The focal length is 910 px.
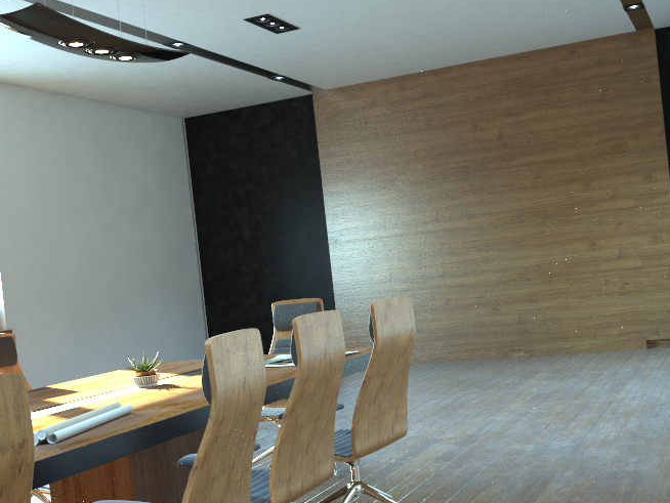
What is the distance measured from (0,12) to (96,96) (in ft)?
11.5

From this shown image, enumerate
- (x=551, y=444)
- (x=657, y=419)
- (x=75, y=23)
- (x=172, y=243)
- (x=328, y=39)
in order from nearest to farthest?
(x=75, y=23)
(x=551, y=444)
(x=657, y=419)
(x=328, y=39)
(x=172, y=243)

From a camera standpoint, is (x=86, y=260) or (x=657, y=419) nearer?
(x=657, y=419)

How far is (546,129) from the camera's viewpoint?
10925mm

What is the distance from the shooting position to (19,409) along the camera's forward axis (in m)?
2.17

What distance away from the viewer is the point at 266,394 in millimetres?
4106

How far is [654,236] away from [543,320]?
1.66m

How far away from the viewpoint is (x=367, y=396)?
14.1 feet

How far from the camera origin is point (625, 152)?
34.6 feet

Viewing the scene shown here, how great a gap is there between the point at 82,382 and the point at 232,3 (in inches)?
159

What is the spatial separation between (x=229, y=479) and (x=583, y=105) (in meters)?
8.83

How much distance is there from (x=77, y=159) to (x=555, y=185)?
5.75 m

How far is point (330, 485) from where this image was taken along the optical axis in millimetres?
5468

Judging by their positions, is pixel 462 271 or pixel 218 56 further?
pixel 462 271

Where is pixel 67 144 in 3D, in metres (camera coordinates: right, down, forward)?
(-3.14, -1.25, 10.97)

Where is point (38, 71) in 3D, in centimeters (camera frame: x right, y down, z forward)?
(-310, -188, 980)

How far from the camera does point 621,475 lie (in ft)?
15.9

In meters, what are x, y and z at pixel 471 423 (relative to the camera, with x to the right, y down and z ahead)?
(1.06, 1.34, 6.96)

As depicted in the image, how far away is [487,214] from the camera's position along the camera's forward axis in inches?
443

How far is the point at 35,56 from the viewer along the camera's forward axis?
30.3 feet

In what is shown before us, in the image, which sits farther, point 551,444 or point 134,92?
point 134,92

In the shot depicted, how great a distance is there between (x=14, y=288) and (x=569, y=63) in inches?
269

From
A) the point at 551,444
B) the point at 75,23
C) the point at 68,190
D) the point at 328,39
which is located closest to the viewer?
the point at 75,23
